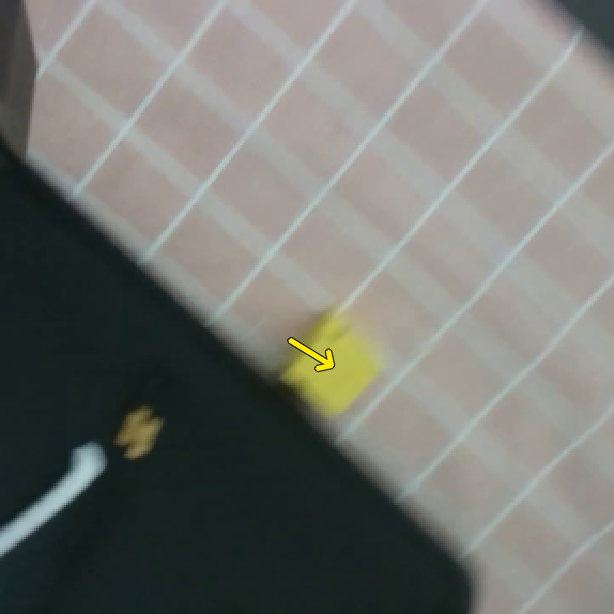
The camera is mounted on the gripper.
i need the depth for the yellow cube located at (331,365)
about 391mm

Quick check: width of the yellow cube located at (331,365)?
about 48mm

